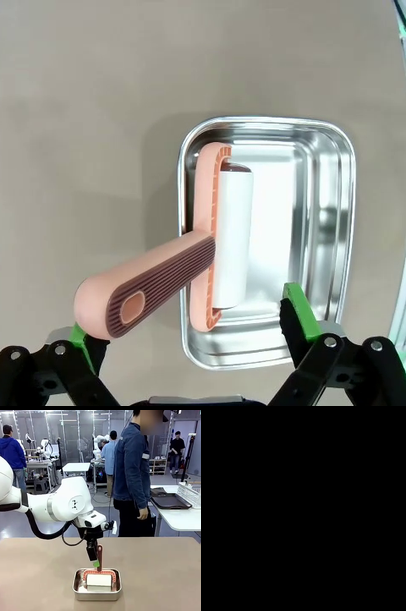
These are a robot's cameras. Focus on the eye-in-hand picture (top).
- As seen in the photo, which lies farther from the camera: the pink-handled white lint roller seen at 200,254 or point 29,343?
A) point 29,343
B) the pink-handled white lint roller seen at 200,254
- A
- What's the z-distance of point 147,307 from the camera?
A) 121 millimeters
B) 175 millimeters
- A
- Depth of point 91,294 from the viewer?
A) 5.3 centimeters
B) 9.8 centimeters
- B
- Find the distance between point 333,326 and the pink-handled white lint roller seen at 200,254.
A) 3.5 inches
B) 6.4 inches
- A
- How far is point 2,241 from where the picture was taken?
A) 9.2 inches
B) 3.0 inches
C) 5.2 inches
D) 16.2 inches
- A
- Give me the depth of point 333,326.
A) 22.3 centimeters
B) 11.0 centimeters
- B
